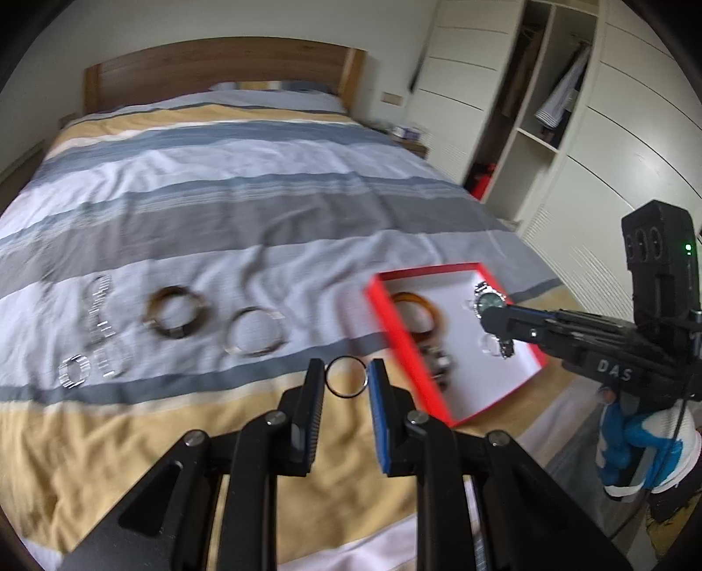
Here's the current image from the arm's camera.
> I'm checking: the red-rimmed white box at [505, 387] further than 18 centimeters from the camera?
Yep
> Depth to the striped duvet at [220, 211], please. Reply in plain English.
It's about 42.2 centimeters away.
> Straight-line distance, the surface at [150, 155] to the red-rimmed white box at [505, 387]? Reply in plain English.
Estimated: 101.1 centimeters.
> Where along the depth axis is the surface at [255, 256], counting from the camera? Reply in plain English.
36.0 centimeters, roughly.
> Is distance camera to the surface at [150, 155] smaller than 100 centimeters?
Yep
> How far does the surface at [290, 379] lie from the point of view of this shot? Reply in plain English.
It's about 25.6 centimeters away.
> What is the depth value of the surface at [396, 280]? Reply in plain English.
About 36.4 centimeters.
